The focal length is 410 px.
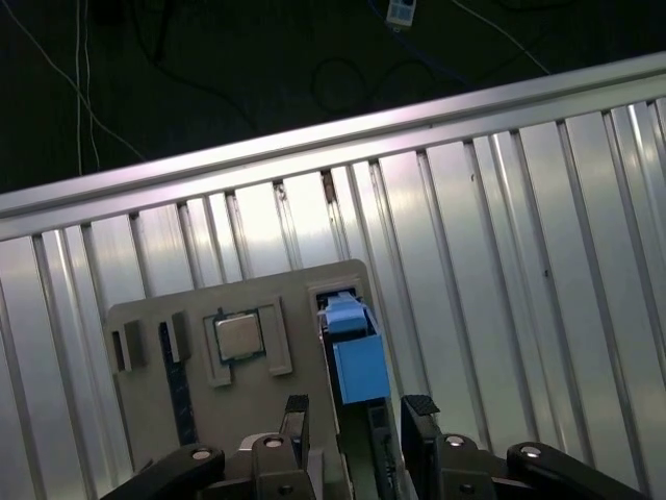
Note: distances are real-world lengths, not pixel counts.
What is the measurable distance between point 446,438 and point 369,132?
10.67 inches

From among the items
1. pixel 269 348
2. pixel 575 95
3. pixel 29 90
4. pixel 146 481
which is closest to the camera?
pixel 146 481

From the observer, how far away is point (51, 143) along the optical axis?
1.18 m

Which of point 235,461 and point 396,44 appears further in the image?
point 396,44

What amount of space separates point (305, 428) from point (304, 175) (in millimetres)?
240

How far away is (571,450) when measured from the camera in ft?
1.10

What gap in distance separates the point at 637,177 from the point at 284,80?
3.355 ft

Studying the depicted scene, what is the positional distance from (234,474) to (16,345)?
324mm

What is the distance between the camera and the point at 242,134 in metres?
1.18

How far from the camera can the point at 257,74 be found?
118.1 cm

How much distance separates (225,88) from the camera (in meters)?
1.18

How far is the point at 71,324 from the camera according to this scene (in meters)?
0.33

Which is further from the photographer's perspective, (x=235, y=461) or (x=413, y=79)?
(x=413, y=79)

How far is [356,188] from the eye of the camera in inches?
13.36

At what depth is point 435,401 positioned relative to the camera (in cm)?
33.4

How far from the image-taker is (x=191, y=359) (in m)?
0.32

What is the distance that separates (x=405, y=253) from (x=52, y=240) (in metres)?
0.29

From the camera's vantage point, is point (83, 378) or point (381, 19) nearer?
point (83, 378)

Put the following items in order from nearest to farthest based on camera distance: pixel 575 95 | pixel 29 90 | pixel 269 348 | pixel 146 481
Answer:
pixel 146 481, pixel 269 348, pixel 575 95, pixel 29 90

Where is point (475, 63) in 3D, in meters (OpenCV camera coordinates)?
(0.422, -0.559, 1.197)

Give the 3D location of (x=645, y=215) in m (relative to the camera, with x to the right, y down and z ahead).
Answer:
(0.263, -0.033, 0.341)

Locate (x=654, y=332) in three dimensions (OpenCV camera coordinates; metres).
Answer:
(0.269, 0.065, 0.339)

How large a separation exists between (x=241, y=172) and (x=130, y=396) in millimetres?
200
